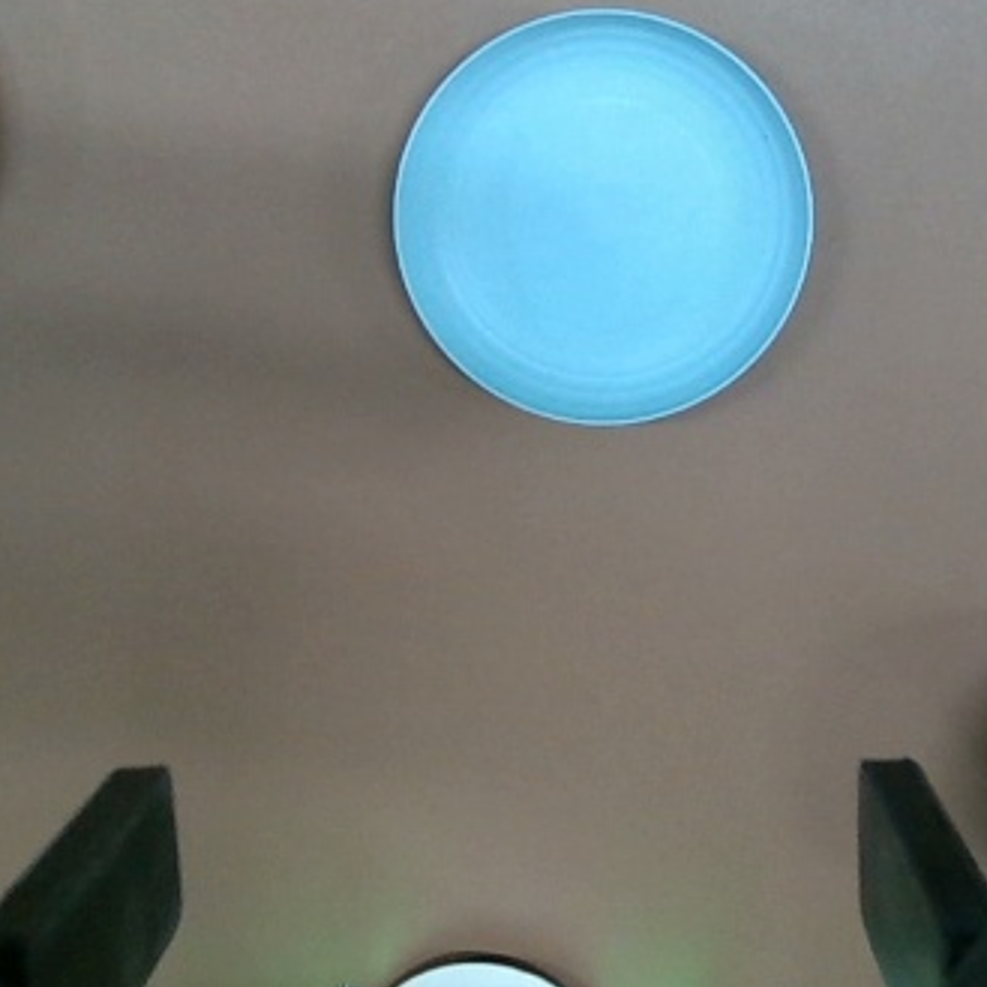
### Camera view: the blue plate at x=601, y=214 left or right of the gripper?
It's right for the blue plate at x=601, y=214.

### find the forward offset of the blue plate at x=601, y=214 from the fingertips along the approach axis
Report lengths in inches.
The blue plate at x=601, y=214: 16.6 inches.

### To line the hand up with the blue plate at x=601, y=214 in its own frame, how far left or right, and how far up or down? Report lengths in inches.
It's 0.6 inches right and 3.2 inches up.

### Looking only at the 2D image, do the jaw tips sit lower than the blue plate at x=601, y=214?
Yes.

